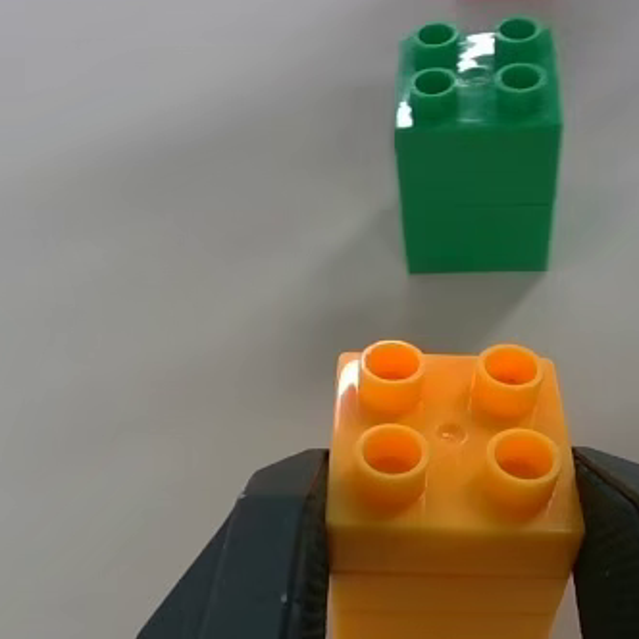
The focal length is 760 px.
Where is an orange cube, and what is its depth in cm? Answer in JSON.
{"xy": [453, 503], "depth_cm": 9.0}
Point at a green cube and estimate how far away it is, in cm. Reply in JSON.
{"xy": [478, 145], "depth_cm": 14.2}
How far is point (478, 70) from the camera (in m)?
0.148
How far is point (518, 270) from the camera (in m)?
0.166
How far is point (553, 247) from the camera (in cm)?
16.9
